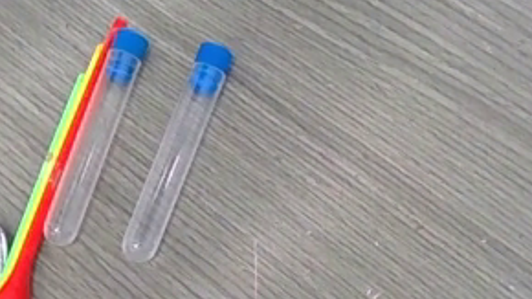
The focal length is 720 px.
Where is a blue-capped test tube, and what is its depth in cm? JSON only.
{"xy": [213, 59], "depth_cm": 26.2}
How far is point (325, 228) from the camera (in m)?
0.252
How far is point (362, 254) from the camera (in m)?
0.249
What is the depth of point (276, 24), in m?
0.272
